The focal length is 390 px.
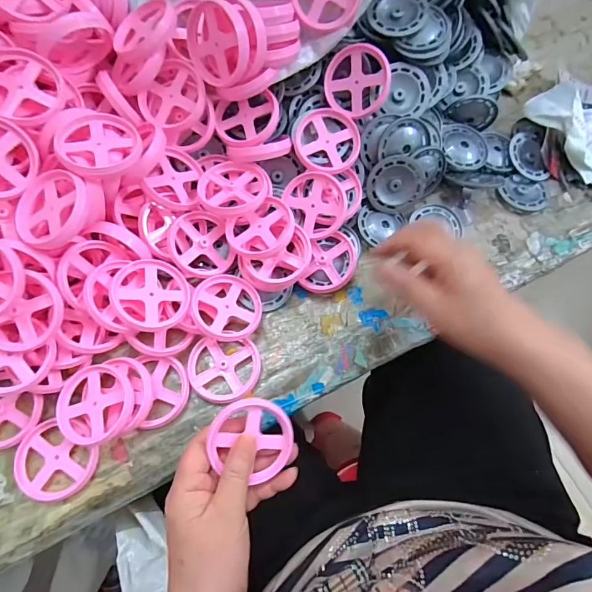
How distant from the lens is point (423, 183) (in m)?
0.400

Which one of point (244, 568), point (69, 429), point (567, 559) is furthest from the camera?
point (69, 429)

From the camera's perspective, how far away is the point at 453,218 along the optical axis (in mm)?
420

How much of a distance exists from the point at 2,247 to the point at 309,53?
0.323m

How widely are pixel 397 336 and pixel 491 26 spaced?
0.356 meters

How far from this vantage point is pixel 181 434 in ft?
1.137

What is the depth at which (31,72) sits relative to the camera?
0.335 meters

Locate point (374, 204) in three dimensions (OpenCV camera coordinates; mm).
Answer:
(83, -97, 416)

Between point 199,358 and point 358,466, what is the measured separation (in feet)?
0.810

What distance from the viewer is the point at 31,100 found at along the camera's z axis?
335 millimetres

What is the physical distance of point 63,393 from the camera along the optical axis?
1.093 feet

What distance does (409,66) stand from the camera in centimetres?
39.1

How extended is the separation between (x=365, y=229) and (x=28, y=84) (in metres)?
0.328

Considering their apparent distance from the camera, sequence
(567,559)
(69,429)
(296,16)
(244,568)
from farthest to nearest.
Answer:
(296,16), (69,429), (244,568), (567,559)

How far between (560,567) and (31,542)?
368 millimetres

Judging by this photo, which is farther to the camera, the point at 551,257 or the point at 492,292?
the point at 551,257

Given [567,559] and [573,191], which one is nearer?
[567,559]

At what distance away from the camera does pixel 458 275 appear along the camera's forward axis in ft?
0.926

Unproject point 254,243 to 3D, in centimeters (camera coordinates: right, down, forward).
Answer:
(-4.0, -5.0, 37.7)

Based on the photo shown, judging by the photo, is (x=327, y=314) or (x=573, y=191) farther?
(x=573, y=191)

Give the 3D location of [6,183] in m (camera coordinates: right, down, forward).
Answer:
(-0.240, -0.093, 0.326)

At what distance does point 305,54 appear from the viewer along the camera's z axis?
388 mm

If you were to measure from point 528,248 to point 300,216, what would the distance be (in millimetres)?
245
